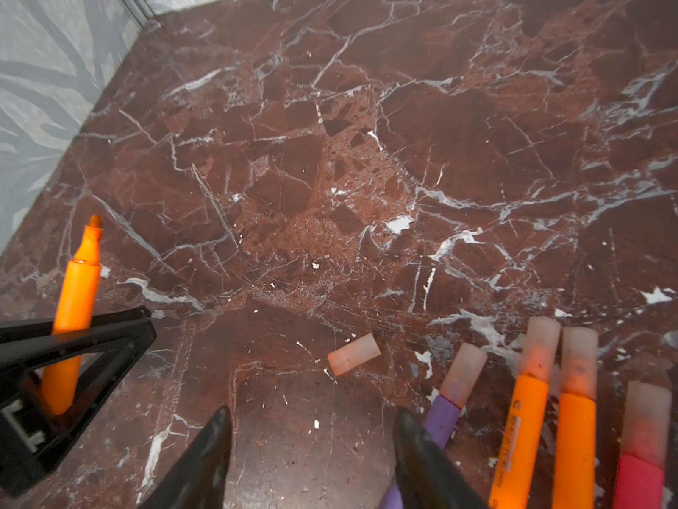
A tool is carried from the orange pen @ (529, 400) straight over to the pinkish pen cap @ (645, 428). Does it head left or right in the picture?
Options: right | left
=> right
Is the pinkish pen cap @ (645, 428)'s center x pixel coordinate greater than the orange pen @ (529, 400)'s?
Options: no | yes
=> yes
